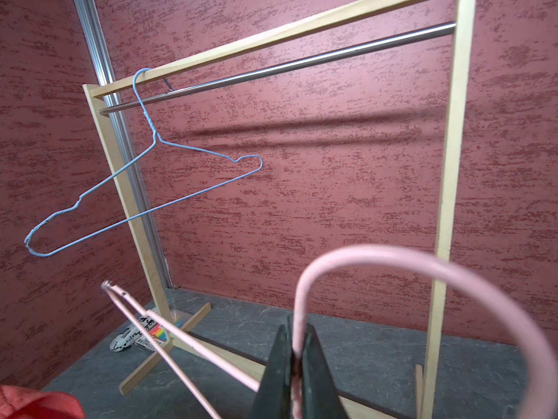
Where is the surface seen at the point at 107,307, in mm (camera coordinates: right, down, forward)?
(-534, 286, 777)

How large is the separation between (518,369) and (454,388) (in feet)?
0.480

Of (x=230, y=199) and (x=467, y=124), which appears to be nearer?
(x=467, y=124)

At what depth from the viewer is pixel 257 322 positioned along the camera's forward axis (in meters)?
0.691

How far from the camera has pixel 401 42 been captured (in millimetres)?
219

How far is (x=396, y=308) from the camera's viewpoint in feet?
1.959

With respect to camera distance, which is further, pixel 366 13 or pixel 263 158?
pixel 263 158

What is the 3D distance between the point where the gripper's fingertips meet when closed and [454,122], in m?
0.236

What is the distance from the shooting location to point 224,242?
30.32 inches

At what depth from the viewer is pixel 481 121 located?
411 millimetres

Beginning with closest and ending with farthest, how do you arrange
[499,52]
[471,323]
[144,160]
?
1. [499,52]
2. [471,323]
3. [144,160]

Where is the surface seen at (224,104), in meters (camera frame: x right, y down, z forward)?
(-0.140, -0.253, 0.613)

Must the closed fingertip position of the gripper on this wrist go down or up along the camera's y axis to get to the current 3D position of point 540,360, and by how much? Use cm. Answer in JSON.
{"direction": "up", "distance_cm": 1.9}

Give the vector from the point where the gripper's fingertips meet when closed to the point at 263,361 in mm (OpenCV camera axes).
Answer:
(-43, 289, 476)

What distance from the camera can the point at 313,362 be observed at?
0.074 metres

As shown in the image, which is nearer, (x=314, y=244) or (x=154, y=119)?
(x=314, y=244)

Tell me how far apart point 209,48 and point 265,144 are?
0.838 feet

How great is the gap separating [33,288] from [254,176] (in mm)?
601

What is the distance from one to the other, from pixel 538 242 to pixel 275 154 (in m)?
0.579

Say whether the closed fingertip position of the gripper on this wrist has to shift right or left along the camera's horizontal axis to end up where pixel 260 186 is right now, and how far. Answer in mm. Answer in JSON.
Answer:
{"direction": "left", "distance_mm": 56}

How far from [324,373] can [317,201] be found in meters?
0.531

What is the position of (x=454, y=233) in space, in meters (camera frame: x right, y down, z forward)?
(0.382, 0.048, 0.487)

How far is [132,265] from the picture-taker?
2.769ft

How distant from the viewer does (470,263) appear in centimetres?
49.3

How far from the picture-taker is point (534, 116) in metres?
0.381

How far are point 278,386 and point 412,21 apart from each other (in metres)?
0.557

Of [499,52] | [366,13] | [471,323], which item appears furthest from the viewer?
[471,323]
